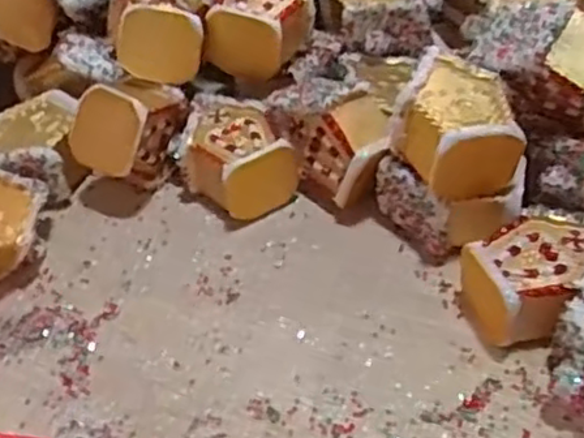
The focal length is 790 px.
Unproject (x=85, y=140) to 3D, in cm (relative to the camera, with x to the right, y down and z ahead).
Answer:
(-12.5, -4.8, 48.9)

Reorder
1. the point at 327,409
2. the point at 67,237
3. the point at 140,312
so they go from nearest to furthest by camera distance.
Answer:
the point at 327,409
the point at 140,312
the point at 67,237

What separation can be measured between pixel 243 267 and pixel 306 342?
0.225 feet

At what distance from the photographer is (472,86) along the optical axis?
0.437 metres

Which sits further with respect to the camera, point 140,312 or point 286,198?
point 286,198

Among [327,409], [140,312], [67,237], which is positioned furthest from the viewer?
[67,237]

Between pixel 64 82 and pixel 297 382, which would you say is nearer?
pixel 297 382

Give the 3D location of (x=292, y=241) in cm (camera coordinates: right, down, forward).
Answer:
(0.1, 1.4, 48.6)

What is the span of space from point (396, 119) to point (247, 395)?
0.559 ft

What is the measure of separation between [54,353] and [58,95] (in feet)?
0.602

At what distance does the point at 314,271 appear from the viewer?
0.469m

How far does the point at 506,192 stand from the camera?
1.447ft

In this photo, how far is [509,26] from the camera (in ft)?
1.459

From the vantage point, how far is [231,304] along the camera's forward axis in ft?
1.499

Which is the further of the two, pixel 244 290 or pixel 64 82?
pixel 64 82

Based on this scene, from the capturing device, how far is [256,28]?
19.75 inches

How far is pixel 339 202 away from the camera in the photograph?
48.1cm

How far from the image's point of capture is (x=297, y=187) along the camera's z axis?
51.1 centimetres

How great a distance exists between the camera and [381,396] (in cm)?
40.7

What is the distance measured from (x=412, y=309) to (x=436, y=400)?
58 mm

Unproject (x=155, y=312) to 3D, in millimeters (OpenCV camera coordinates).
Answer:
(-78, 53, 457)

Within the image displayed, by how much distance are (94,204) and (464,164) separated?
9.63 inches

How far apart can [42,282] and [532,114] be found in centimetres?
30.8
